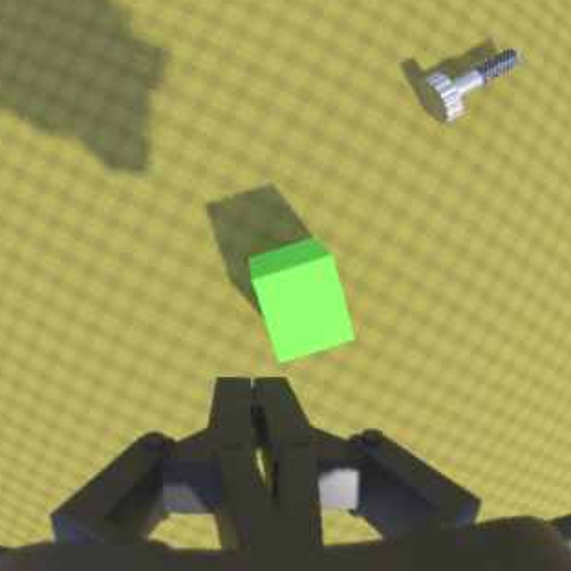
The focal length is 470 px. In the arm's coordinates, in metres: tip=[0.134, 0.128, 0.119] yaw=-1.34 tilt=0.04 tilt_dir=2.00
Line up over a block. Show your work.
Block: at (301, 299)
Going straight down, the gripper lands at: (243, 292)
Gap right in the picture ~ 0.022 m
Gap up in the picture ~ 0.010 m
Picture right, in the arm's axes = (cos(yaw), sin(yaw)) = (cos(-1.34), sin(-1.34)) = (0.229, -0.973)
Picture up, in the arm's axes = (-sin(yaw), cos(yaw)) = (0.973, 0.229)
Move = gap right * picture right + gap up * picture up = 0.022 * (0.229, -0.973) + 0.010 * (0.973, 0.229) = (0.015, -0.019) m
Target = tip + move = (0.134, 0.128) + (0.015, -0.019) = (0.149, 0.109) m
Distance to move = sqrt(0.015**2 + (-0.019)**2) = 0.024 m
Lined up already (within 0.02 m)? 0.024 >= 0.02, so no
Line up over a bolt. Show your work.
Bolt: at (449, 94)
Going straight down, the gripper lands at: (243, 292)
Gap right in the picture ~ 0.092 m
Gap up in the picture ~ 0.101 m
Picture right, in the arm's axes = (cos(yaw), sin(yaw)) = (cos(-1.34), sin(-1.34)) = (0.229, -0.973)
Picture up, in the arm's axes = (-sin(yaw), cos(yaw)) = (0.973, 0.229)
Move = gap right * picture right + gap up * picture up = 0.092 * (0.229, -0.973) + 0.101 * (0.973, 0.229) = (0.119, -0.066) m
Target = tip + move = (0.134, 0.128) + (0.119, -0.066) = (0.253, 0.062) m
Distance to move = sqrt(0.119**2 + (-0.066)**2) = 0.136 m
Lined up already (within 0.02 m)? 0.136 >= 0.02, so no
